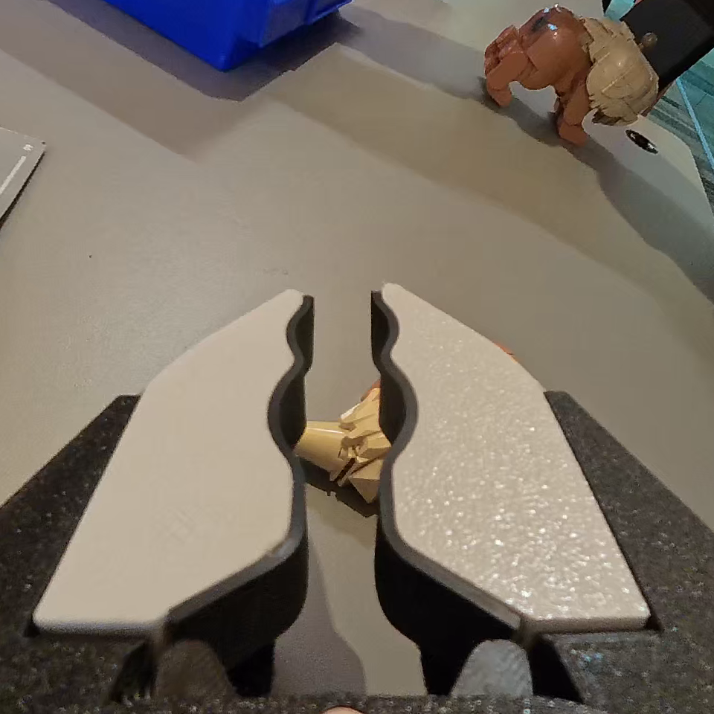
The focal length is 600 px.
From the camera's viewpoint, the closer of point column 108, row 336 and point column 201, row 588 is point column 201, row 588.
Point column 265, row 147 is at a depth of 299 millimeters.
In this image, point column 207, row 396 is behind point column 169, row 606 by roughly 30 millimeters.
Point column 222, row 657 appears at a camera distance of 72 millimeters.
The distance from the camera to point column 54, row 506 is 76 millimeters.
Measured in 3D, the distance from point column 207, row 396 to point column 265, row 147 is 234 millimeters.
